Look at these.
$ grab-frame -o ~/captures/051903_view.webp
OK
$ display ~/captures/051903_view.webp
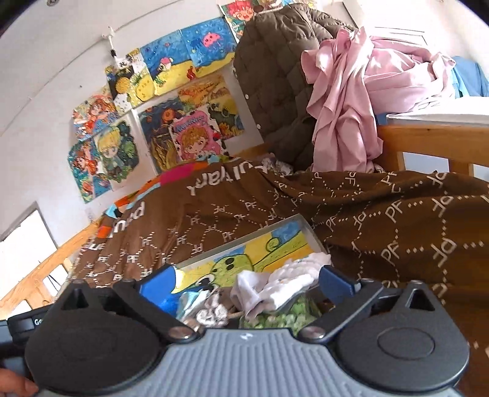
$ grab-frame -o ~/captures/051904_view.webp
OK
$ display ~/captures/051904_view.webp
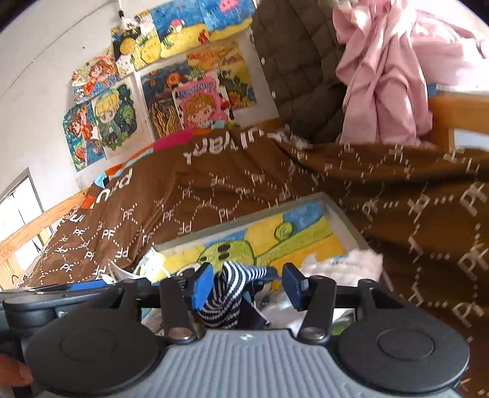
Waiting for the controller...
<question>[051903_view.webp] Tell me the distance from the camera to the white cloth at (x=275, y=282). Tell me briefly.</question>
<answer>The depth of the white cloth at (x=275, y=282) is 284 millimeters.</answer>
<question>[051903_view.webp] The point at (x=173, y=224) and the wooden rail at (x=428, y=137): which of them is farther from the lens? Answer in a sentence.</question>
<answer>In terms of distance to the camera, between the point at (x=173, y=224) and the wooden rail at (x=428, y=137) the larger belongs to the point at (x=173, y=224).</answer>
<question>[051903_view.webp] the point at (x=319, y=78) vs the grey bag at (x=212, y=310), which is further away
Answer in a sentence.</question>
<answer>Of the point at (x=319, y=78) and the grey bag at (x=212, y=310), the more remote from the camera is the point at (x=319, y=78).</answer>
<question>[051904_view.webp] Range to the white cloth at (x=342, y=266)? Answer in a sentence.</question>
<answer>The range from the camera to the white cloth at (x=342, y=266) is 178 millimeters.</answer>
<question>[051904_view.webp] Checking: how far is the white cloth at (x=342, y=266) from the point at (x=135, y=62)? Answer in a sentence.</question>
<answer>The white cloth at (x=342, y=266) and the point at (x=135, y=62) sit about 1247 millimeters from each other.</answer>
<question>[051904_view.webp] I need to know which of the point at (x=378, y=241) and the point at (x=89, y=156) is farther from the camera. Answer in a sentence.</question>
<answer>Between the point at (x=378, y=241) and the point at (x=89, y=156), the more distant from the lens is the point at (x=89, y=156).</answer>
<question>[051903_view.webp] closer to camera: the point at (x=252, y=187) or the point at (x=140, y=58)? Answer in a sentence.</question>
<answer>The point at (x=252, y=187) and the point at (x=140, y=58) differ in depth, and the closer of them is the point at (x=252, y=187).</answer>
